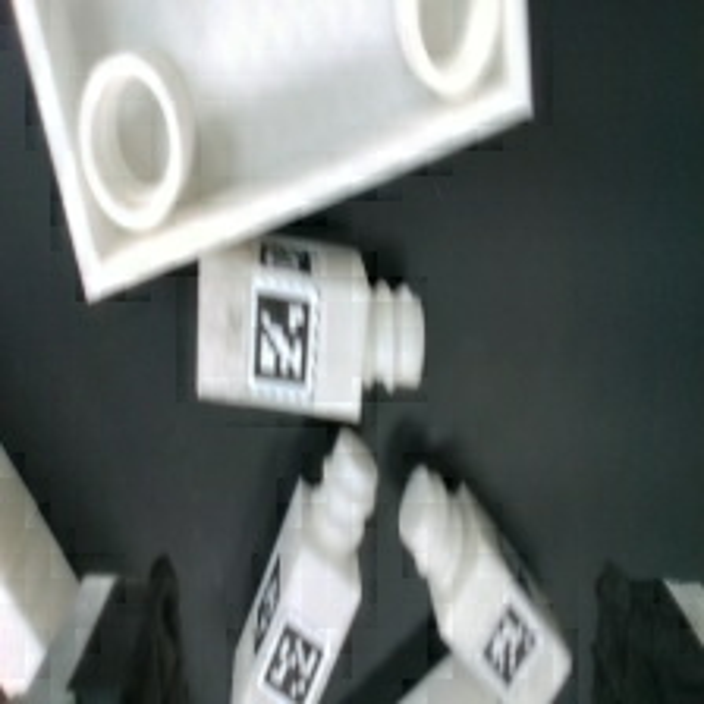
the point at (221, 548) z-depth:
23.4 centimeters
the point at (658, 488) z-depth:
26.2 centimeters
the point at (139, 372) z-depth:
21.1 centimeters
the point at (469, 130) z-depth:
17.8 centimeters
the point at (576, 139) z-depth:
21.7 centimeters
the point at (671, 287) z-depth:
23.9 centimeters
